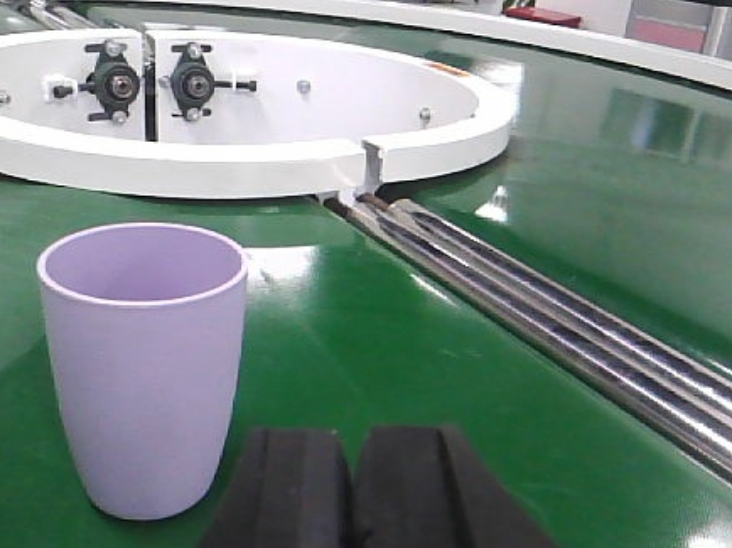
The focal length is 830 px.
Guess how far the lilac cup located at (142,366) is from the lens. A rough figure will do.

29 cm

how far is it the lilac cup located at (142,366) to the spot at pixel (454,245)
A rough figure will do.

36 cm

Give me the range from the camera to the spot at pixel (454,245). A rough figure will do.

62 cm

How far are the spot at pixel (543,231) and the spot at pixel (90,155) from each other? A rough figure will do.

36 cm

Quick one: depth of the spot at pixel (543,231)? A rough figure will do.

67 cm

